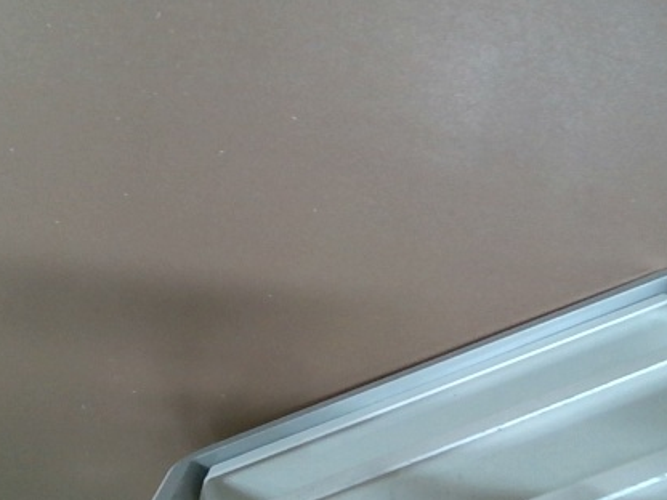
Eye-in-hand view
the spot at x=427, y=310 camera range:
0.316 meters
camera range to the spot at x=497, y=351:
0.305 meters
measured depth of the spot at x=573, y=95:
0.297 meters
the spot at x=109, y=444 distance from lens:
0.333 meters
